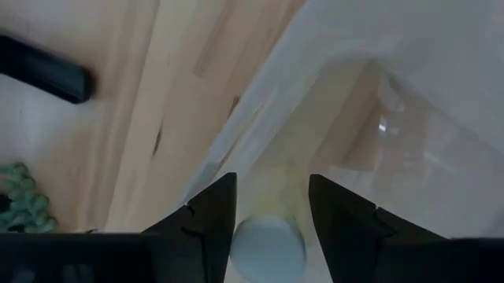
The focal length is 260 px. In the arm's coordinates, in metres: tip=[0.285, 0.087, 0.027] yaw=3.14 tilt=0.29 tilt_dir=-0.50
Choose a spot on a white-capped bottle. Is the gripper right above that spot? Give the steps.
White-capped bottle: at (268, 245)
Where the gripper would land: (277, 188)
Error right in the image ≈ 0.002 m
Error up in the image ≈ -0.010 m
Image right, in the arm's axes = (cos(yaw), sin(yaw)) = (cos(3.14), sin(3.14)) = (-1.000, 0.002)
Image up, in the arm's axes = (-sin(yaw), cos(yaw)) = (-0.002, -1.000)
Move = error right · image right + error up · image up = 0.002 · (-1.000, 0.002) + (-0.010) · (-0.002, -1.000) = (-0.002, 0.010) m
Target = tip + move = (0.285, 0.087) + (-0.002, 0.010) = (0.283, 0.097) m
Distance to move = √((-0.002)² + 0.010²) = 0.010 m
Lined up (within 0.02 m)? 0.010 < 0.02, so yes
